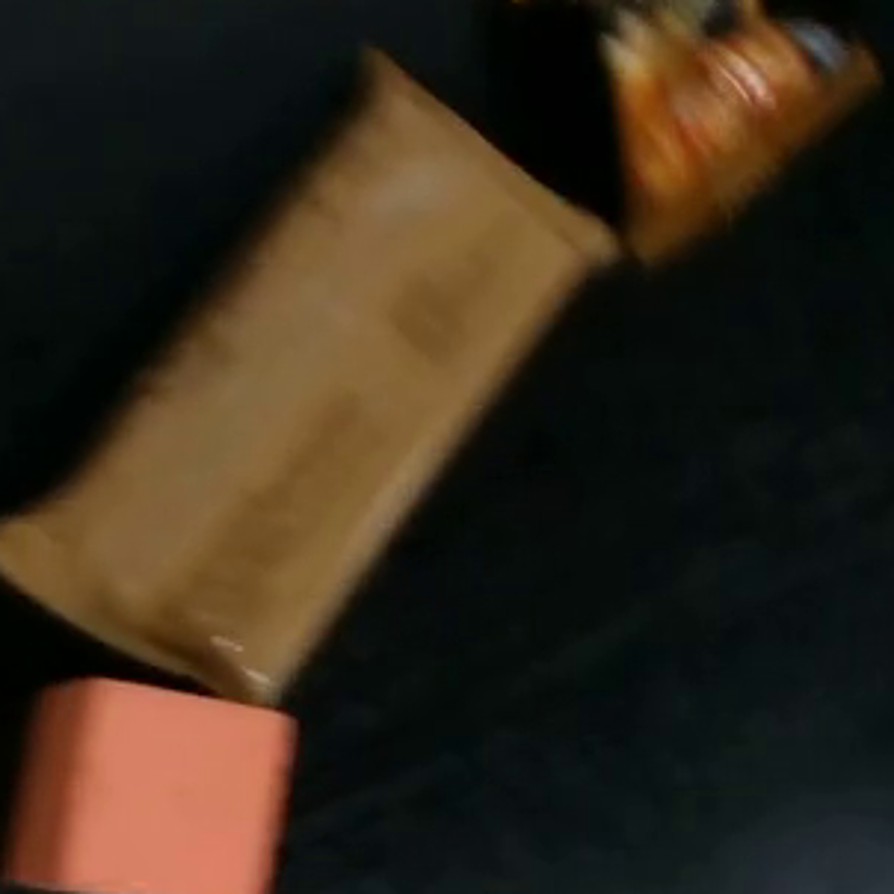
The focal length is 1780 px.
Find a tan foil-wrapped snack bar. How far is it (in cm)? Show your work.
Pixel: (267, 454)
Edges: (111, 640), (490, 148)
Size in the image = √((490 − 111)² + (640 − 148)²) = 621 px
Actual size ≈ 12.2 cm
Depth = focal length × actual size / size in the image = 1780 × 12.2 / 621 = 35.0 cm
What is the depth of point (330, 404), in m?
0.329
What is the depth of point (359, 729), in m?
0.364
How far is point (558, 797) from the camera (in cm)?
37.8
